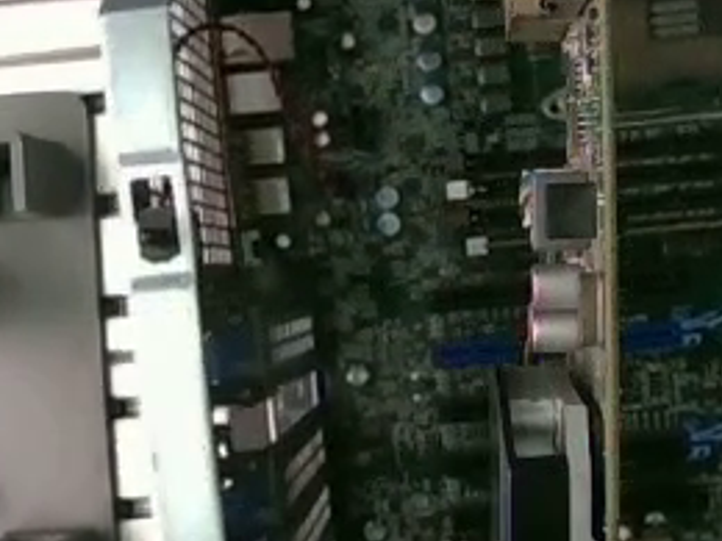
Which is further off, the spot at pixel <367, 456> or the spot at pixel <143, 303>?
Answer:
Looks like the spot at pixel <367, 456>.
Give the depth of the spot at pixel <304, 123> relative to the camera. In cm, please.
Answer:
It's 41.0 centimeters away.
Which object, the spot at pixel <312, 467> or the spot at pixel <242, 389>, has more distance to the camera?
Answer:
The spot at pixel <312, 467> is the more distant one.
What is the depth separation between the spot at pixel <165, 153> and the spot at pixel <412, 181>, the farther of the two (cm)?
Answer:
Close to 14.3 centimeters.
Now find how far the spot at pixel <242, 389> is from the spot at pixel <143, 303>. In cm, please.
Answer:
Close to 4.9 centimeters.
